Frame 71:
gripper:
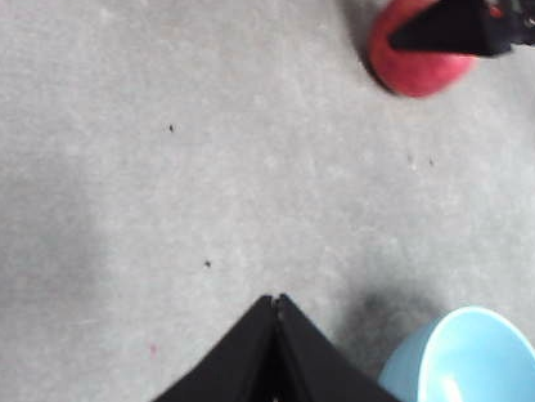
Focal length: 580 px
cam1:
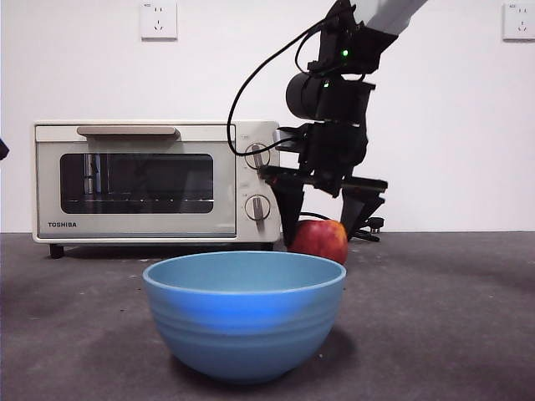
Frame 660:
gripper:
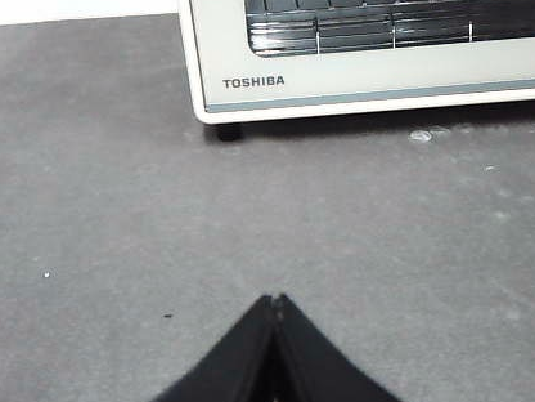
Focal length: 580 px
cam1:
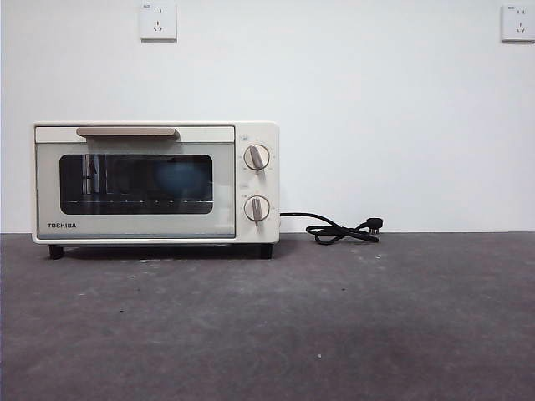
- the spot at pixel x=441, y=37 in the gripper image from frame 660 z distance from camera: 38 centimetres
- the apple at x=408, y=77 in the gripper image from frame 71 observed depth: 41 centimetres
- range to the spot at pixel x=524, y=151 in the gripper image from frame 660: 40 centimetres
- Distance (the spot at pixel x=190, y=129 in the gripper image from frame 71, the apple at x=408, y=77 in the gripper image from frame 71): 18 centimetres
